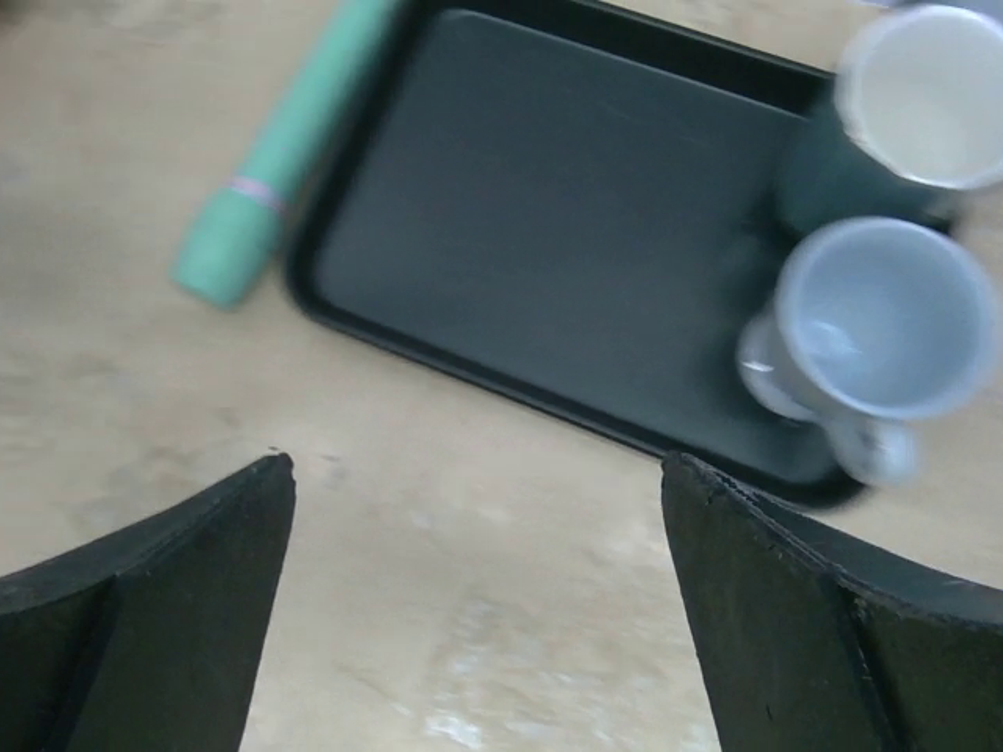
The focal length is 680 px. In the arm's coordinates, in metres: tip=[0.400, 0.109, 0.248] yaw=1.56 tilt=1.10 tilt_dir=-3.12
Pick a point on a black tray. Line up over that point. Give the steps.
Black tray: pixel (541, 235)
Spot straight below the gripper: (506, 551)
Error right in the image ≈ 0.023 m
Error up in the image ≈ 0.179 m
Image right, in the arm's axes = (cos(yaw), sin(yaw)) = (cos(1.56), sin(1.56)) = (0.011, 1.000)
Image up, in the arm's axes = (-sin(yaw), cos(yaw)) = (-1.000, 0.011)
Move = error right · image right + error up · image up = 0.023 · (0.011, 1.000) + 0.179 · (-1.000, 0.011) = (-0.179, 0.025) m
Target = tip + move = (0.400, 0.109) + (-0.179, 0.025) = (0.221, 0.134) m
Distance to move = √((-0.179)² + 0.025²) = 0.181 m
Lined up before the move (within 0.02 m)? 0.181 ≥ 0.02, so no
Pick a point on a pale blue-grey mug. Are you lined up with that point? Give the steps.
Pale blue-grey mug: pixel (876, 321)
Spot straight below the gripper: (506, 551)
Error right in the image ≈ 0.185 m
Error up in the image ≈ 0.105 m
Image right, in the arm's axes = (cos(yaw), sin(yaw)) = (cos(1.56), sin(1.56)) = (0.011, 1.000)
Image up, in the arm's axes = (-sin(yaw), cos(yaw)) = (-1.000, 0.011)
Move = error right · image right + error up · image up = 0.185 · (0.011, 1.000) + 0.105 · (-1.000, 0.011) = (-0.103, 0.186) m
Target = tip + move = (0.400, 0.109) + (-0.103, 0.186) = (0.297, 0.295) m
Distance to move = √((-0.103)² + 0.186²) = 0.213 m
Lined up (within 0.02 m)? 0.213 ≥ 0.02, so no
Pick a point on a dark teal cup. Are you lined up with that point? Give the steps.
Dark teal cup: pixel (825, 179)
Spot straight below the gripper: (506, 551)
Error right in the image ≈ 0.153 m
Error up in the image ≈ 0.163 m
Image right, in the arm's axes = (cos(yaw), sin(yaw)) = (cos(1.56), sin(1.56)) = (0.011, 1.000)
Image up, in the arm's axes = (-sin(yaw), cos(yaw)) = (-1.000, 0.011)
Move = error right · image right + error up · image up = 0.153 · (0.011, 1.000) + 0.163 · (-1.000, 0.011) = (-0.161, 0.155) m
Target = tip + move = (0.400, 0.109) + (-0.161, 0.155) = (0.239, 0.264) m
Distance to move = √((-0.161)² + 0.155²) = 0.223 m
Lined up (within 0.02 m)? 0.223 ≥ 0.02, so no
